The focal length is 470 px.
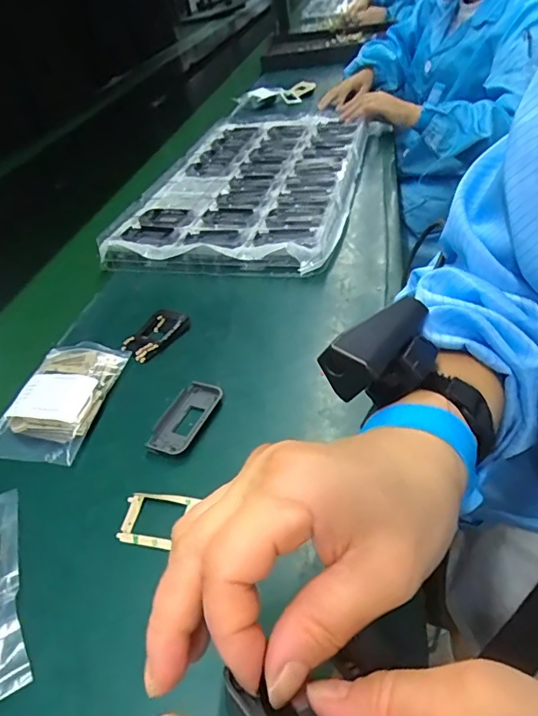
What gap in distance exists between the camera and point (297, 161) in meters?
0.745

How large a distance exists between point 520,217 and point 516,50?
0.812 m

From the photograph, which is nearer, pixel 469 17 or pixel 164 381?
pixel 164 381

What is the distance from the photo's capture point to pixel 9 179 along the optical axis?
1011 mm

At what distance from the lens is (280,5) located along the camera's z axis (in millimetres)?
1635

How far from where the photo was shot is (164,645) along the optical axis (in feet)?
0.559

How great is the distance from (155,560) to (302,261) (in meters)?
0.348

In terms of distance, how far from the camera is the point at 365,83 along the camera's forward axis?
3.385 feet

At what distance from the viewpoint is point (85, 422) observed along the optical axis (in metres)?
0.395

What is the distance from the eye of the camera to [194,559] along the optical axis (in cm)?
17.6

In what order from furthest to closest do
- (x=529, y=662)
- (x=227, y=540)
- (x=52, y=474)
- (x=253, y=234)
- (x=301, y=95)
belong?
(x=301, y=95)
(x=253, y=234)
(x=52, y=474)
(x=529, y=662)
(x=227, y=540)

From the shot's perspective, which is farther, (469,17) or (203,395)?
(469,17)

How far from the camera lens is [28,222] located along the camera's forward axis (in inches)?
43.47

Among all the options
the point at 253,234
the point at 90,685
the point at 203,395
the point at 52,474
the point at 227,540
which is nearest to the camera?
the point at 227,540

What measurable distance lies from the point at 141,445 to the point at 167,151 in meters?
0.834

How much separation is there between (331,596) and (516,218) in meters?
0.223

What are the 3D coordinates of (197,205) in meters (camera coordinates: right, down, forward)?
(-0.102, -0.217, 0.669)

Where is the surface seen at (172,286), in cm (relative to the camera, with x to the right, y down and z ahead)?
(-11.6, -8.6, 56.5)

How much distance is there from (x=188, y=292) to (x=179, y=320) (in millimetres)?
72

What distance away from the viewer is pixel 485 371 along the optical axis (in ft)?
0.866

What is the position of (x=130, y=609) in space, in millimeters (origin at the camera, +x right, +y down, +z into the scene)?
(-86, 156, 290)

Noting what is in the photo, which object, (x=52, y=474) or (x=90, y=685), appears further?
(x=52, y=474)

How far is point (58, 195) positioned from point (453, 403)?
125.4 cm
